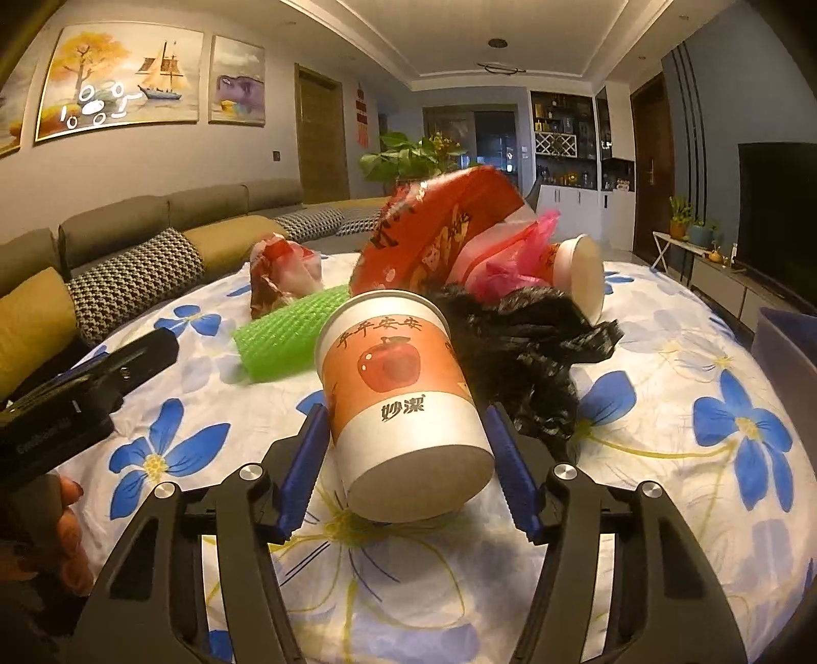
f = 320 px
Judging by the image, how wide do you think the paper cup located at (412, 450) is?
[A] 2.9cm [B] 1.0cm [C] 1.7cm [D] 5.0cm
D
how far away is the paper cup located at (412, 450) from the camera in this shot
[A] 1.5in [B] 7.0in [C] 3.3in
C
